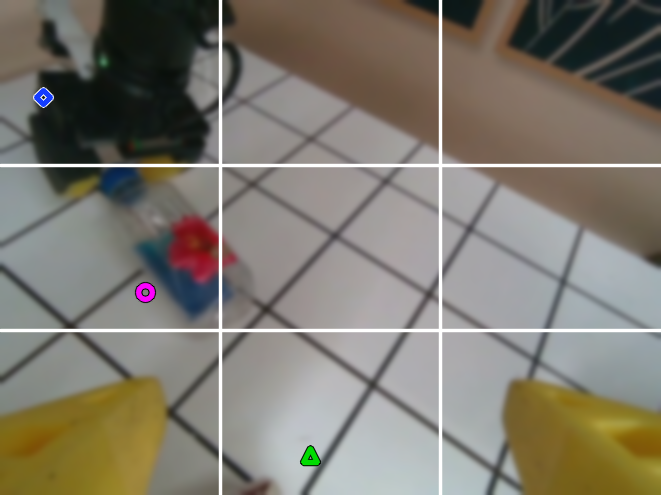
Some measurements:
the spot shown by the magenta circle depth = 31.8 centimeters.
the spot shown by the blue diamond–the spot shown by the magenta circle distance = 15.4 centimeters.
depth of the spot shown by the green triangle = 26.5 centimeters.
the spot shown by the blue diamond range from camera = 28.0 centimeters.
